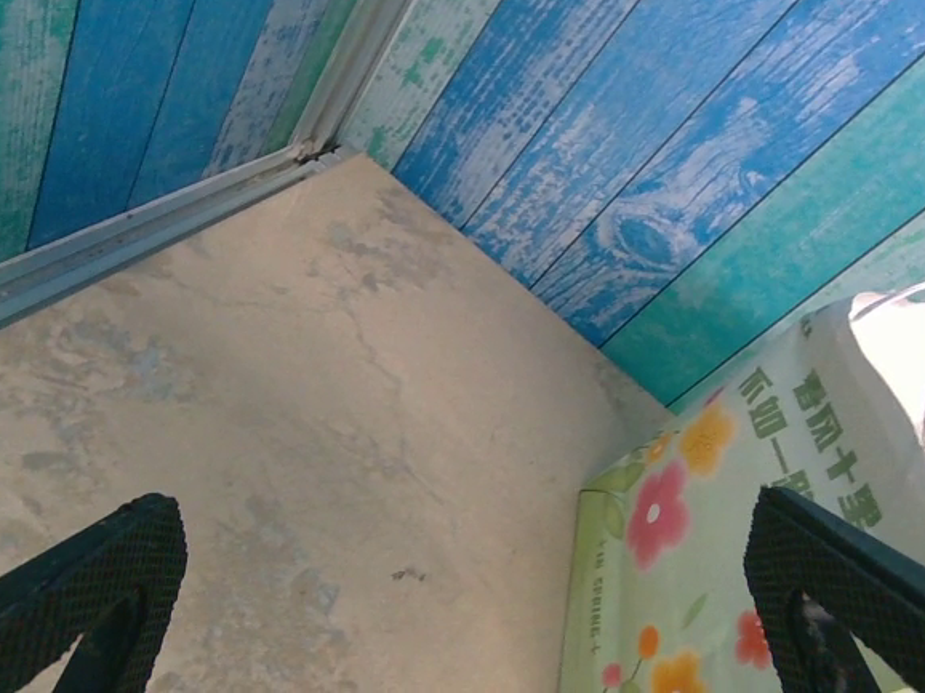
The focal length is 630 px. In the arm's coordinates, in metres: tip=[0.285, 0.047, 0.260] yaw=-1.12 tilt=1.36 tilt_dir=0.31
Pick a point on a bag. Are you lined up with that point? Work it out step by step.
Bag: at (848, 413)
Where the gripper would land if lowered vertically: below the image
Offset right in the image ≈ 0.202 m
Offset up in the image ≈ 0.120 m
Image right, in the arm's axes = (cos(yaw), sin(yaw)) = (cos(-1.12), sin(-1.12)) = (0.436, -0.900)
Image up, in the arm's axes = (-sin(yaw), cos(yaw)) = (0.900, 0.436)
Move = offset right · image right + offset up · image up = 0.202 · (0.436, -0.900) + 0.120 · (0.900, 0.436) = (0.196, -0.129) m
Goal = tip + move = (0.285, 0.047) + (0.196, -0.129) = (0.481, -0.082) m
Distance to move = √(0.196² + (-0.129)²) = 0.235 m
Lined up (within 0.02 m)? 0.235 ≥ 0.02, so no
